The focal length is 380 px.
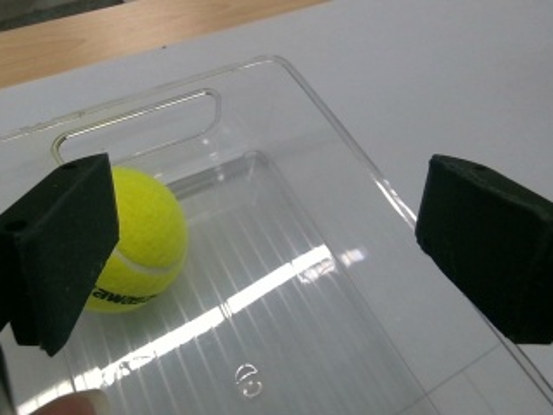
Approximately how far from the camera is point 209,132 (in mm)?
257

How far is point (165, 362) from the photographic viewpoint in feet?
0.579

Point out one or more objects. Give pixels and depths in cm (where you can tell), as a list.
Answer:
- clear plastic tray (327, 286)
- yellow tennis ball (146, 232): 15.1 cm

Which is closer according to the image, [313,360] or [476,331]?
[313,360]

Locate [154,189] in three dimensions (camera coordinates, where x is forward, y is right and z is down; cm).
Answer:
(16.1, -5.4, -0.8)

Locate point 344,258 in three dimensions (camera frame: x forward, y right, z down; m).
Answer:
(0.222, 0.039, 0.030)

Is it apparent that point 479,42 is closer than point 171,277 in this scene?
No

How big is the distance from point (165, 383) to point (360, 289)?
0.113 m

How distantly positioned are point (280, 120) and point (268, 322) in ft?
0.472

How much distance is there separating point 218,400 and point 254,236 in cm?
8.8

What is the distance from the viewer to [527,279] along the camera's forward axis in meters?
0.073

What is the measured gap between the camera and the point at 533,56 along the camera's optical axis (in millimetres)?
353

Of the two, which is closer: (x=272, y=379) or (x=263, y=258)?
(x=272, y=379)

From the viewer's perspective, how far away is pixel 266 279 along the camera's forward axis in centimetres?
20.8

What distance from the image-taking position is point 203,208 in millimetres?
224

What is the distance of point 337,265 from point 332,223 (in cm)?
2.7

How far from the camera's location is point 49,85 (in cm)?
26.2

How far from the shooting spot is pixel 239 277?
0.205 meters
